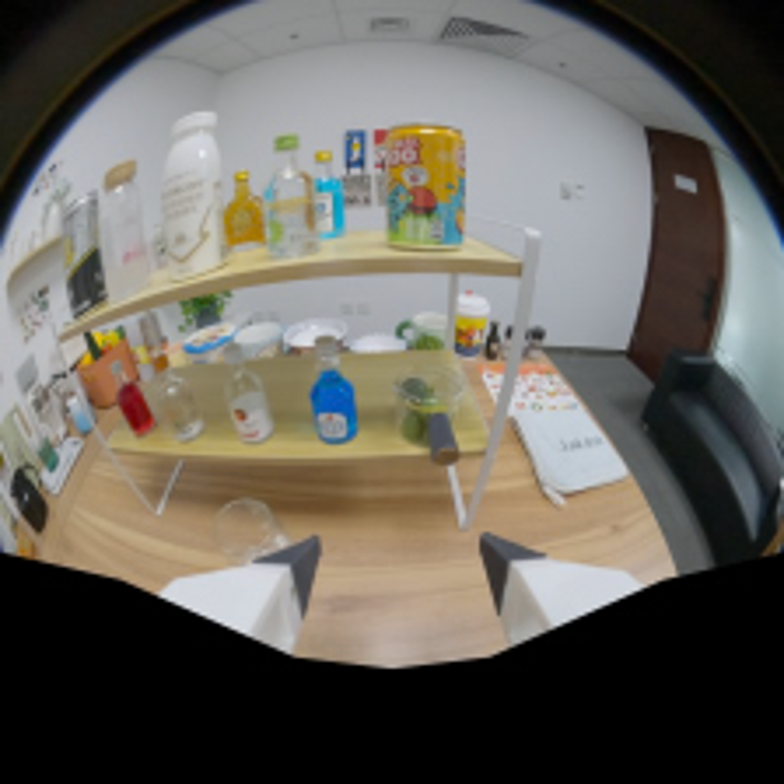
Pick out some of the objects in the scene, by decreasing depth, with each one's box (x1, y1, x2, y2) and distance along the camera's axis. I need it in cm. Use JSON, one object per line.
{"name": "clear glass cup", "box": [214, 497, 290, 567], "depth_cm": 27.3}
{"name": "clear glass bottle", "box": [224, 343, 273, 444], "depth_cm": 25.6}
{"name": "blue liquid bottle", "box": [312, 336, 357, 444], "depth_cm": 25.5}
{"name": "blue liquid bottle", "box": [315, 150, 346, 238], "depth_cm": 25.4}
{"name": "clear glass bottle", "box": [224, 172, 266, 252], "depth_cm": 25.0}
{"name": "clear glass bottle", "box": [154, 368, 203, 441], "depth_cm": 24.9}
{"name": "two-tier wooden shelf rack", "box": [60, 231, 539, 528], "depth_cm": 18.3}
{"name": "clear glass bottle", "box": [266, 133, 318, 259], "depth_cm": 17.4}
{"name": "yellow tin can", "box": [385, 122, 466, 248], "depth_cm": 14.8}
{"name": "white bottle", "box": [161, 112, 224, 280], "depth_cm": 14.7}

